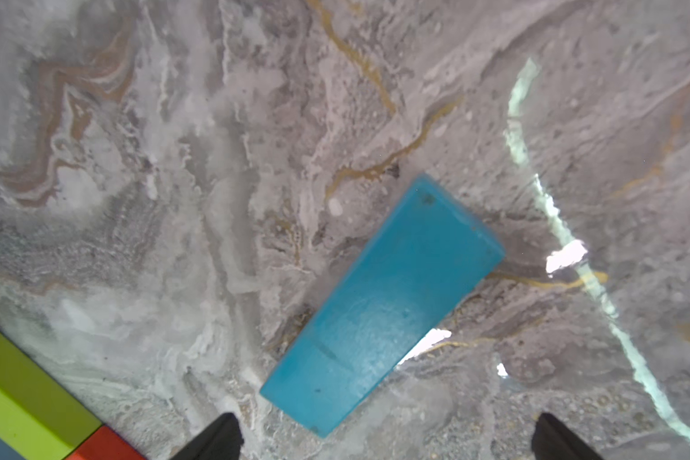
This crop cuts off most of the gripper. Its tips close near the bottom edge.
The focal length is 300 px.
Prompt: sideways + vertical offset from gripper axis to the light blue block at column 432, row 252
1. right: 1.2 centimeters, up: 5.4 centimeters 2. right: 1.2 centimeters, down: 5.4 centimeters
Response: 1

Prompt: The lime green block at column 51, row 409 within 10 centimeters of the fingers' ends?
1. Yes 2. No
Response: 2

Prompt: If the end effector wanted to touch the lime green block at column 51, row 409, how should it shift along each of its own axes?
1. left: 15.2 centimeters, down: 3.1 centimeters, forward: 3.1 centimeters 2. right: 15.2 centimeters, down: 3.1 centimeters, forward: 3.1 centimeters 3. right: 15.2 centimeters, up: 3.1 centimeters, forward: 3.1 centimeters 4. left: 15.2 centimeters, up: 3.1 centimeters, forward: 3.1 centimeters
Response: 1

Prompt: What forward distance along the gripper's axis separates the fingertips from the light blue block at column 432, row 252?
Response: 1.0 centimeters

